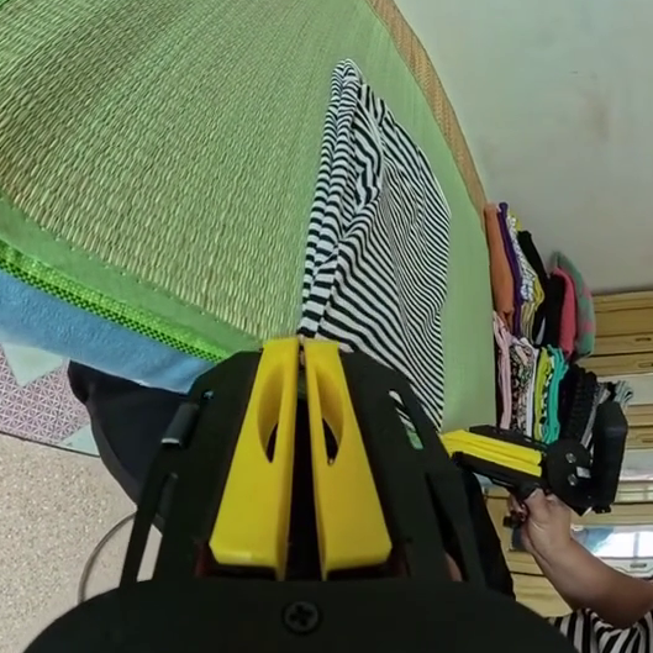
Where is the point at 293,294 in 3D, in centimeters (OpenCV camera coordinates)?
(-2.8, -2.8, 29.9)

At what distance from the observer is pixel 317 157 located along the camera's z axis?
1.241 feet

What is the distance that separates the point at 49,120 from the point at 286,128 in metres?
0.247

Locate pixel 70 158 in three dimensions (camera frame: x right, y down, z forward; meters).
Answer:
(-0.142, -0.099, 0.152)

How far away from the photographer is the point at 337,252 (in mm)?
325

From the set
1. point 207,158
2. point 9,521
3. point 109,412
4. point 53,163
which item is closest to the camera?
point 53,163

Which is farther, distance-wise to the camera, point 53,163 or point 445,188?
point 445,188

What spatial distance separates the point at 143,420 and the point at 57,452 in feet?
1.962

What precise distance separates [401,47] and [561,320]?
4.885ft

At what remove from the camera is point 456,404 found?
2.289 ft

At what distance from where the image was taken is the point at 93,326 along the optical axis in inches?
7.20

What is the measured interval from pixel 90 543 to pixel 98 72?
3.304 ft

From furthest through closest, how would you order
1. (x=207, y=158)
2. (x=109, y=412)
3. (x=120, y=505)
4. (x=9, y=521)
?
1. (x=120, y=505)
2. (x=9, y=521)
3. (x=109, y=412)
4. (x=207, y=158)

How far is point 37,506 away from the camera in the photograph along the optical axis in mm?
578

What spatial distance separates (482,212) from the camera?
1.409 m

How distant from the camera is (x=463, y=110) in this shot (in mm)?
1234

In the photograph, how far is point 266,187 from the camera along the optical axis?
29.4 cm

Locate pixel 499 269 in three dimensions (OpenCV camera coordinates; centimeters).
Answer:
(71.0, -23.9, 133.5)

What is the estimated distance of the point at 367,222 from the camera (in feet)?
1.245

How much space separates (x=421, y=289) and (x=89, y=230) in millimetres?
489

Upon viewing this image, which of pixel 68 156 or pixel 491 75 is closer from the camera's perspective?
pixel 68 156

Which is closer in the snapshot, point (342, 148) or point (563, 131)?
point (342, 148)

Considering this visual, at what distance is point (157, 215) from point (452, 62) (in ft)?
4.551
